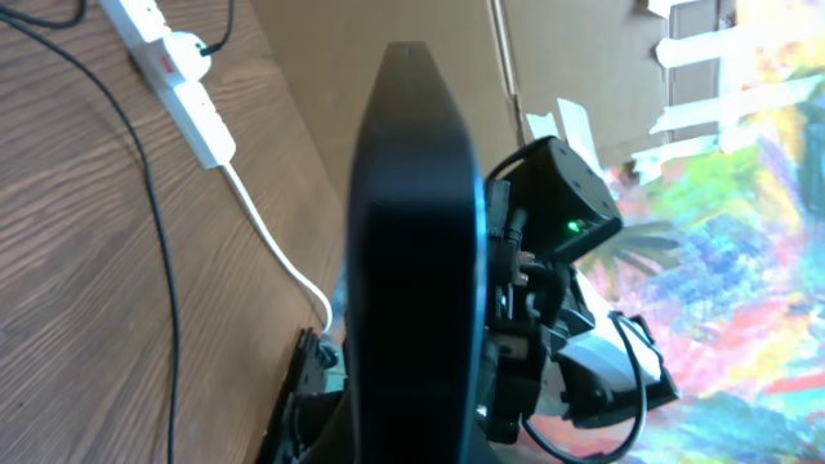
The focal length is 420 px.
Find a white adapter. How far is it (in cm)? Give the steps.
Pixel: (164, 50)
Opposite edges: (154, 88), (204, 57)
Size in pixels = √((204 - 154)² + (88 - 57)²) = 59 px
Actual size ≈ 6.5 cm
Depth = focal length · actual size / size in pixels = 420 · 6.5 / 59 = 46.3 cm
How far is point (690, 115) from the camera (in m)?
0.876
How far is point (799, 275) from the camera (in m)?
1.124
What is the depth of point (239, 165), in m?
0.601
